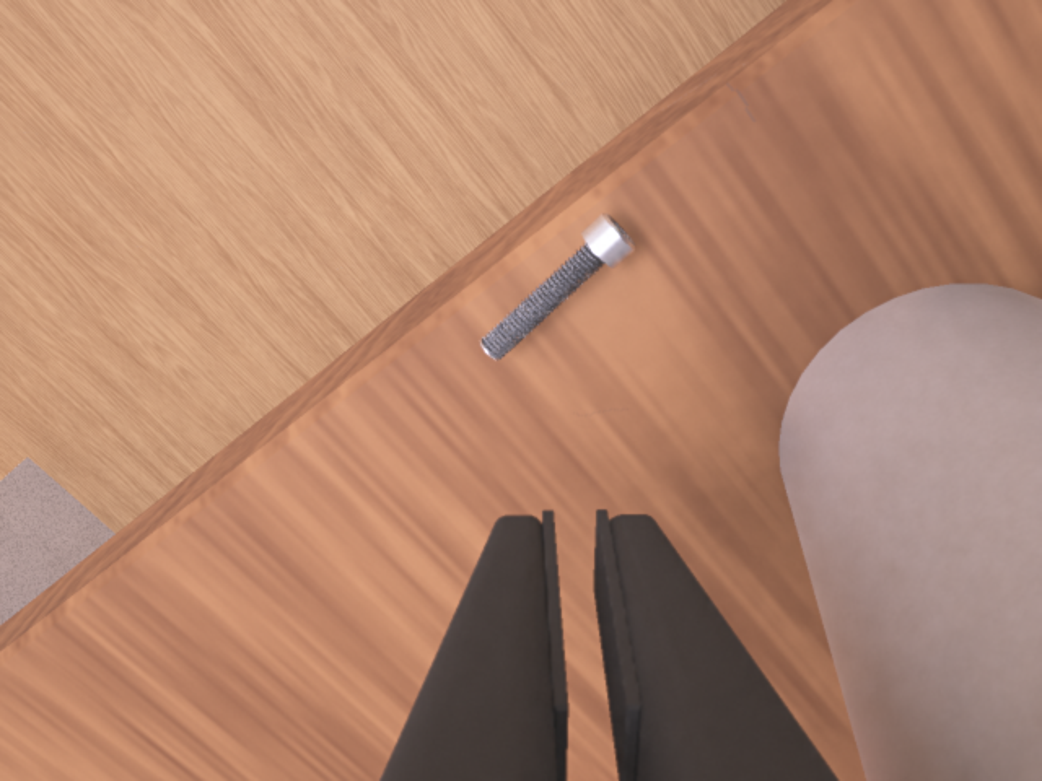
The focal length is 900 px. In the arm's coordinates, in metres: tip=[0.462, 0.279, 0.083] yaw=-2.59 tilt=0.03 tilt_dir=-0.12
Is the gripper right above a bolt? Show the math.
Bolt: pixel (560, 283)
Going straight down, the gripper lands at: (563, 386)
Gap right in the image ≈ 0.000 m
Gap up in the image ≈ 0.020 m
Image right, in the arm's axes = (cos(yaw), sin(yaw)) = (cos(-2.59), sin(-2.59)) = (-0.852, -0.524)
Image up, in the arm's axes = (-sin(yaw), cos(yaw)) = (0.524, -0.852)
Move = gap right × image right + gap up × image up = 0.000 × (-0.852, -0.524) + 0.020 × (0.524, -0.852) = (0.010, -0.017) m
Target = tip + move = (0.462, 0.279) + (0.010, -0.017) = (0.472, 0.262) m
Length of the move = √(0.010² + (-0.017)²) = 0.01972 m
Lined up (within 0.02 m)? 0.01972 < 0.02, so yes
